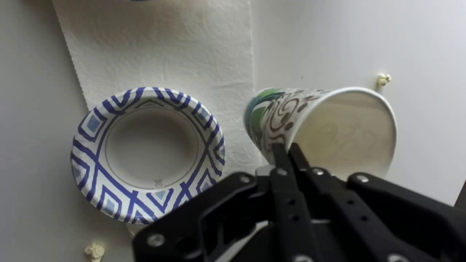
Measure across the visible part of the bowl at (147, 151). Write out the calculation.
True size ≈ 14.5 cm
Opposite edges: (80, 190), (209, 111)
Size in pixels = √((209 − 80)² + (190 − 111)²) = 151 px
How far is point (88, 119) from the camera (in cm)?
23.9
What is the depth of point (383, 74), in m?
0.379
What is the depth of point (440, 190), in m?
0.504
